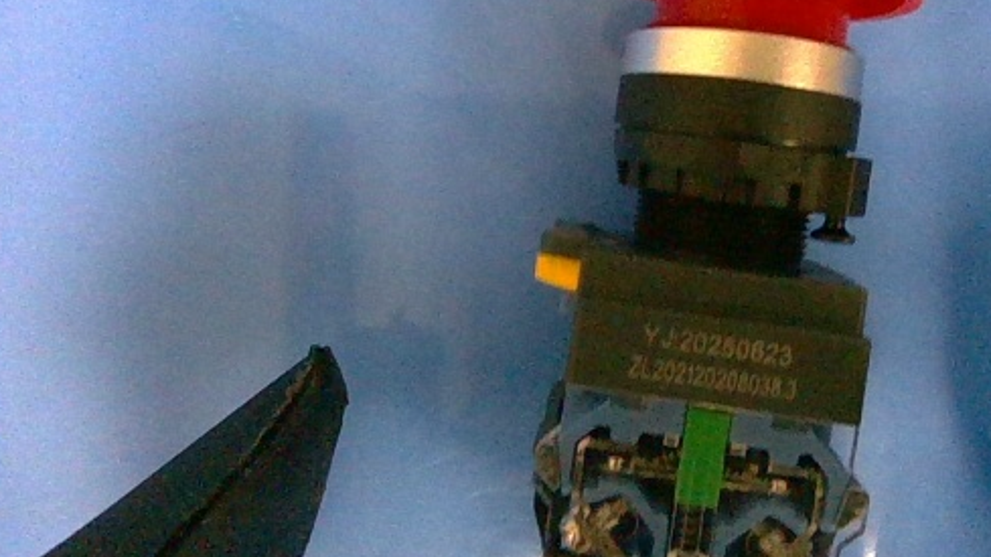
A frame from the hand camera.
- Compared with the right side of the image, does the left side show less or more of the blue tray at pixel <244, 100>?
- more
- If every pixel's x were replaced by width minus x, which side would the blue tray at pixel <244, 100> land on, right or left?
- right
